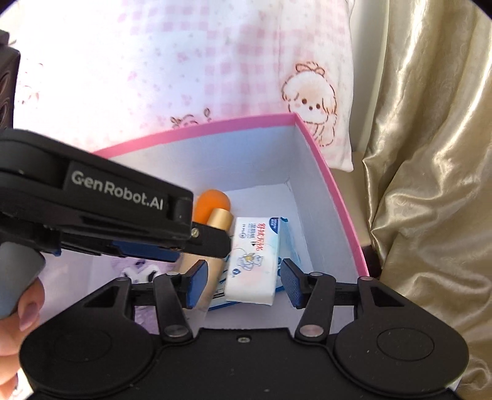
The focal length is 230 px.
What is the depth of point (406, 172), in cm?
38.8
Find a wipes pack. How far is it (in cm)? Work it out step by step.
Location: (255, 255)
Edge pixels: (248, 303), (259, 217)
Size in the image = sqrt((259 - 248)^2 + (303 - 217)^2) = 87 px
Physical size ≈ 7.9 cm
Distance = focal length * physical size / size in the image = 230 * 7.9 / 87 = 20.9 cm
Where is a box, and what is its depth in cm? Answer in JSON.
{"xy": [215, 126], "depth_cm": 21.2}
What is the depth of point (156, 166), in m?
0.240
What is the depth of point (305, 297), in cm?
9.3
